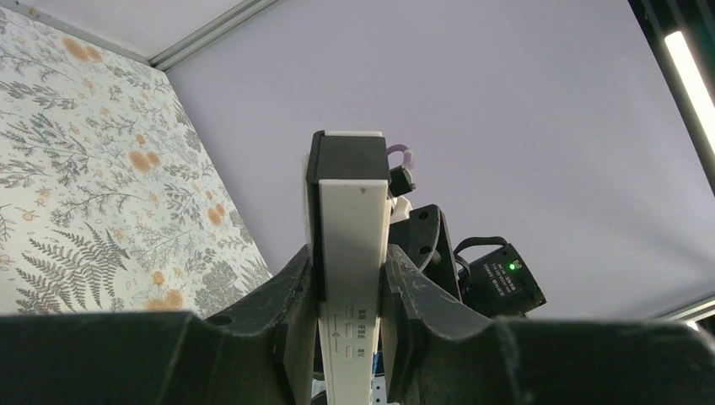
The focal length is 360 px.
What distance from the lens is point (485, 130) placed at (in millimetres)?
798

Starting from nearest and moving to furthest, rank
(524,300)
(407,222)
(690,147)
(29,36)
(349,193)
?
1. (349,193)
2. (407,222)
3. (524,300)
4. (29,36)
5. (690,147)

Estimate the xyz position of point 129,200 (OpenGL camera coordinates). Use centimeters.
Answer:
(-34.2, 0.9, -53.5)

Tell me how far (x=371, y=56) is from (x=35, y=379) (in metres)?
0.85

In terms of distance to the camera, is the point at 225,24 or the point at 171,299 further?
the point at 225,24

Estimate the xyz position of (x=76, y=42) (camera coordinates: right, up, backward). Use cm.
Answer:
(-46.7, 27.0, -59.2)

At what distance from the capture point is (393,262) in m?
0.12

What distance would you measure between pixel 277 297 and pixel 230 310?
1.2cm

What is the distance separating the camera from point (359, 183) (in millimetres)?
94

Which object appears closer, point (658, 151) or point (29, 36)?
point (29, 36)

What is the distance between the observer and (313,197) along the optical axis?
9.6 cm

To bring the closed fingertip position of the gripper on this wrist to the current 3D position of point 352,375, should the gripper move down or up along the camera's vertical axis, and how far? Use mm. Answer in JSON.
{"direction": "down", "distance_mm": 54}

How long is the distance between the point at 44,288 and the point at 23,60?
0.32 metres

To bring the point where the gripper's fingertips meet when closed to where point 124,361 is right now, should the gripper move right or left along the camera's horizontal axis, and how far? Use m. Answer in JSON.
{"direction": "left", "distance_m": 0.018}

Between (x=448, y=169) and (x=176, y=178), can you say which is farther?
(x=448, y=169)

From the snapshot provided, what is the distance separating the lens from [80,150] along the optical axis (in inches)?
19.39

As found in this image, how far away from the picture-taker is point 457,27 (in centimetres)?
78.1

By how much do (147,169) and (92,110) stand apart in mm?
114

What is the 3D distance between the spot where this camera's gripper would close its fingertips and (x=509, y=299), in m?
0.19

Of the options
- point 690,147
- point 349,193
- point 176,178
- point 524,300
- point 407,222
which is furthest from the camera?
point 690,147

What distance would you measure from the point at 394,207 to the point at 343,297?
0.585 feet

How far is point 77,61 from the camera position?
574mm

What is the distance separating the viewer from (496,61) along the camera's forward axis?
77.9cm

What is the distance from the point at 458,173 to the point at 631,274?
44.6 centimetres

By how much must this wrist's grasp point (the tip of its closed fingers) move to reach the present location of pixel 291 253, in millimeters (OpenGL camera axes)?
(-161, -94, -723)

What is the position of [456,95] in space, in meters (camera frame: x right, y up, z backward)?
(0.215, 0.244, -0.797)

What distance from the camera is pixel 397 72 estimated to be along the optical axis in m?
0.81
